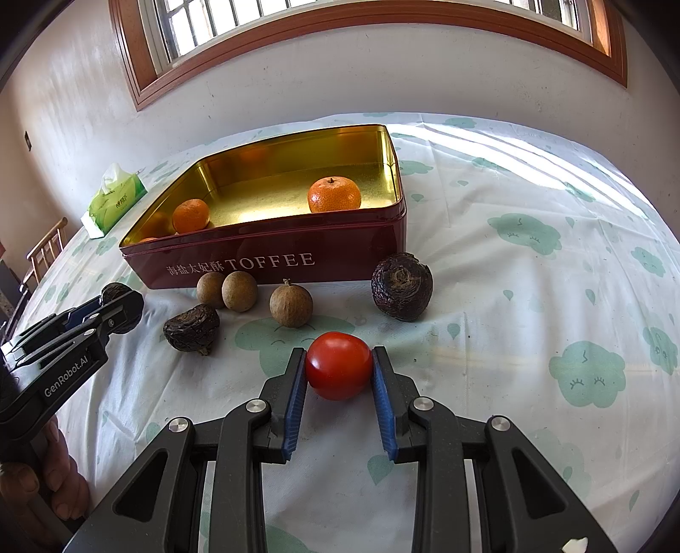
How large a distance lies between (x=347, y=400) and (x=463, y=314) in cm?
8.0

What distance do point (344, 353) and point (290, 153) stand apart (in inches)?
9.93

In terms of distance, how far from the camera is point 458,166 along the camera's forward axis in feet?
0.83

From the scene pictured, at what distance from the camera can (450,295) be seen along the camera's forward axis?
0.480 ft

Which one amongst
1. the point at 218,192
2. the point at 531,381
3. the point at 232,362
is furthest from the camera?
the point at 218,192

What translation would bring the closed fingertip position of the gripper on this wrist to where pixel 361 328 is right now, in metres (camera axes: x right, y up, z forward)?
(0.011, 0.016, 0.013)

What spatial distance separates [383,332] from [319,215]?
2.79 inches

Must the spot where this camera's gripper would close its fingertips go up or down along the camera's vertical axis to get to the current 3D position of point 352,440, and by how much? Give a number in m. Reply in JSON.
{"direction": "down", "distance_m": 0.031}

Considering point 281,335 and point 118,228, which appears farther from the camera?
point 118,228

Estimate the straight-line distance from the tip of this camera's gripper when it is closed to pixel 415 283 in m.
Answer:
0.06

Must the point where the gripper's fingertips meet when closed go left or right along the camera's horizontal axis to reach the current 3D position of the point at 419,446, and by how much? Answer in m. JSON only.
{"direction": "right", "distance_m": 0.023}

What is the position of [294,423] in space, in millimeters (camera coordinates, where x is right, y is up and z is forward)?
(-15, -45, 80)

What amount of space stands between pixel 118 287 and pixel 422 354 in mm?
211

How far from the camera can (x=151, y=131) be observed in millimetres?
649

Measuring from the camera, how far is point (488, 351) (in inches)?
4.68

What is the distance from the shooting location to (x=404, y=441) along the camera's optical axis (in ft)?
0.22

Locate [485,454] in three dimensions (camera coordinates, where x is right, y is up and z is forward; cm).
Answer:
(4.5, -5.0, 5.9)

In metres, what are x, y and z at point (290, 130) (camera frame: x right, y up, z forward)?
(-0.092, 0.308, 0.433)

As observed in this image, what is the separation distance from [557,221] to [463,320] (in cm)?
16.1

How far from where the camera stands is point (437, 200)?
0.692ft

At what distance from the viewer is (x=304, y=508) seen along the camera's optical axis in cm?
8.5

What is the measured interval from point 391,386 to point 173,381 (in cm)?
13.3

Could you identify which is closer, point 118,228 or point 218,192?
point 218,192

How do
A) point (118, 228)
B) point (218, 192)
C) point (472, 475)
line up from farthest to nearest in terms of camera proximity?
point (118, 228) → point (218, 192) → point (472, 475)

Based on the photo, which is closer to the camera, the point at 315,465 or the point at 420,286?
the point at 315,465

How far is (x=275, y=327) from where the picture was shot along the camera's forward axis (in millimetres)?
151

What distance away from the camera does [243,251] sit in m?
0.15
